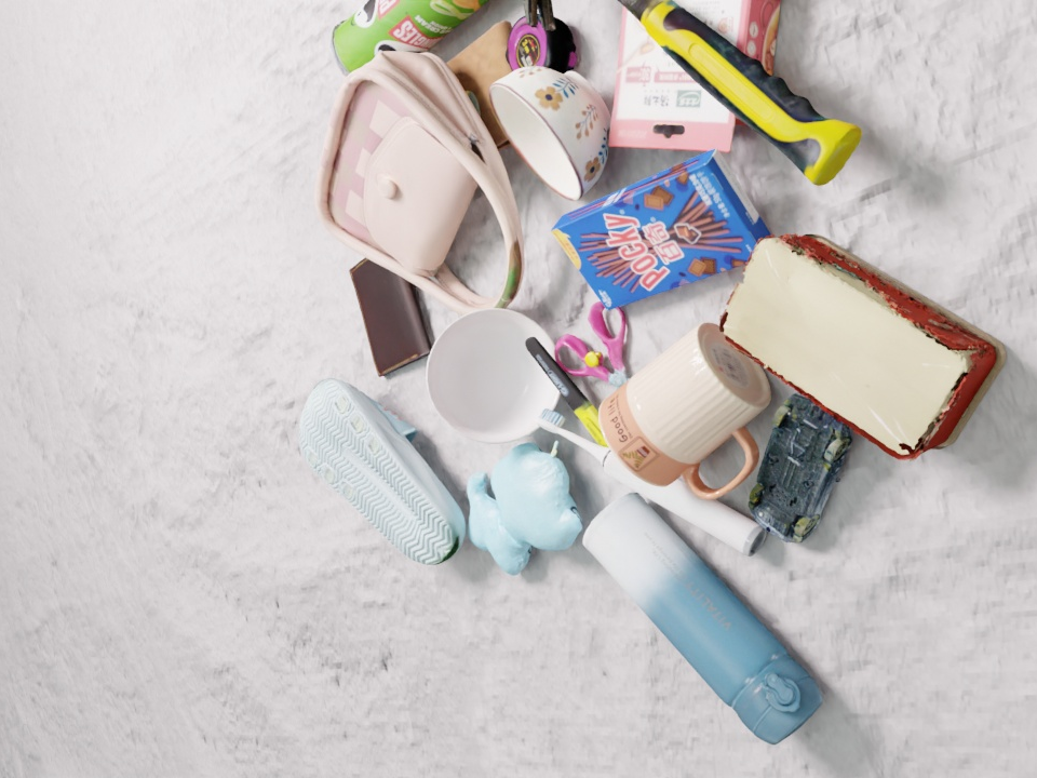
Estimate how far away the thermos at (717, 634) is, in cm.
77.2
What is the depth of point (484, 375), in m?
0.855
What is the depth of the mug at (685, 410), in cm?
74.4
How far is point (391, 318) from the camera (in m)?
1.012
